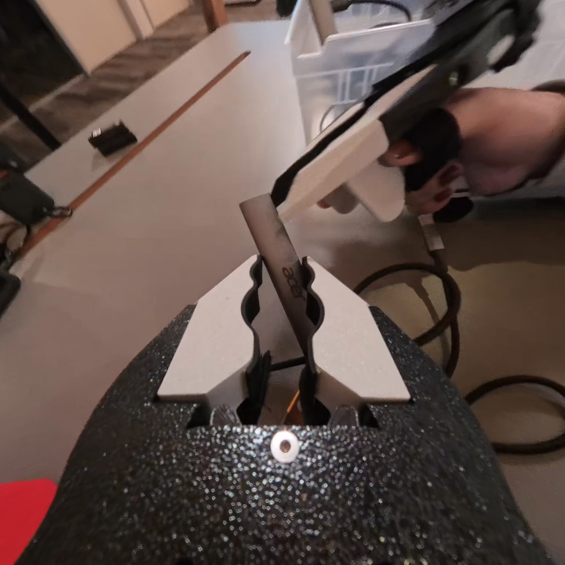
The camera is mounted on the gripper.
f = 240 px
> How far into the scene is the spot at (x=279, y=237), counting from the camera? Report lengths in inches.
5.8 inches.
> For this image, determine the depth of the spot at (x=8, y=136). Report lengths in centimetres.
It's about 234.6 centimetres away.
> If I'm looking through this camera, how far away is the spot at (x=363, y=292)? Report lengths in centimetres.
Estimated at 19.1 centimetres.
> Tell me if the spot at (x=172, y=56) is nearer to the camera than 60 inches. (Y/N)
N.
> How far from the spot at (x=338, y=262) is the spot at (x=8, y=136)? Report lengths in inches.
About 148.4 inches.
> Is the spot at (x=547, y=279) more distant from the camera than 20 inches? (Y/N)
N.
